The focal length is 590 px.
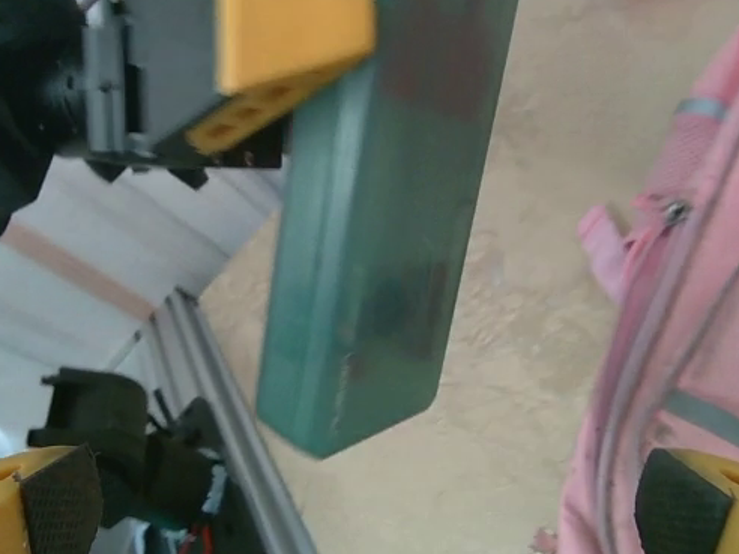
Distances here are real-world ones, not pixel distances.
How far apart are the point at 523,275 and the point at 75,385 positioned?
0.311m

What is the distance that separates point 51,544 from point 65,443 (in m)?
0.326

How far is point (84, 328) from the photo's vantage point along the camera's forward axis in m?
0.710

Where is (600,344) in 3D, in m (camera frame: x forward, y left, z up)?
(0.338, -0.131, -0.038)

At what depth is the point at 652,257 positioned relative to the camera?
280 mm

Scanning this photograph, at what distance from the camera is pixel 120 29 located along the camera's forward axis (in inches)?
6.95

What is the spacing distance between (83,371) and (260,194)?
370 mm

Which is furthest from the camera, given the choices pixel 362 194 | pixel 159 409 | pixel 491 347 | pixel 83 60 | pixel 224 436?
pixel 159 409

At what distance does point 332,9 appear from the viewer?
0.469 ft

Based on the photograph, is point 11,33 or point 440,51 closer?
point 440,51

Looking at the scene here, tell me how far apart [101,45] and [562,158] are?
338mm

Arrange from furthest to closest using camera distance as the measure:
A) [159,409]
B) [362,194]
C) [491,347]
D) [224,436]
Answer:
[159,409] > [224,436] > [491,347] > [362,194]

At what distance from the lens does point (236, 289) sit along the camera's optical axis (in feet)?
2.090

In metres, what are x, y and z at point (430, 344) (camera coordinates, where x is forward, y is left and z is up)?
(0.208, -0.021, -0.024)

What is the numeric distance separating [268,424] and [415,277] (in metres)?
0.065

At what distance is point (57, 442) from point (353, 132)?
1.047ft

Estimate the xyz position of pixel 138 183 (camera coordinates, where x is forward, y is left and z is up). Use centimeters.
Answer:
(66.0, 26.0, 10.5)

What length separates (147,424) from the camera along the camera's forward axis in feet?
1.362

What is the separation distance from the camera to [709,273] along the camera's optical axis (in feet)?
0.842

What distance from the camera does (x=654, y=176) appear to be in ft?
1.013

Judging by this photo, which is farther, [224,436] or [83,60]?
[224,436]

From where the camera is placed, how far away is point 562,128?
450 millimetres

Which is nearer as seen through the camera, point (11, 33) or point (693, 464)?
point (693, 464)
